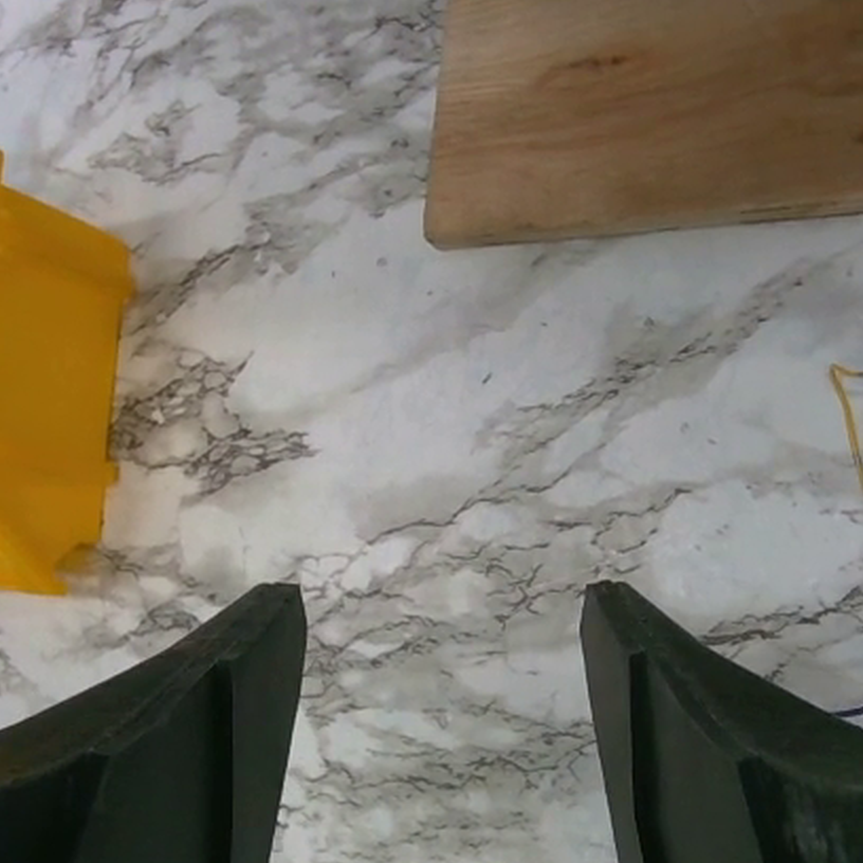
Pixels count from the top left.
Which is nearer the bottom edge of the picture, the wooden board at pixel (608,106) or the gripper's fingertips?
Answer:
the gripper's fingertips
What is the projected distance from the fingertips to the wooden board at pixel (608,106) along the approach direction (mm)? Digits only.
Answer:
207
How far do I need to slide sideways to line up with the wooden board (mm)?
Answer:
54 to the right
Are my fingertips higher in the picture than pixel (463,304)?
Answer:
no
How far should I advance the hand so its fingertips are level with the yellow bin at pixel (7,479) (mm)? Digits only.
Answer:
139
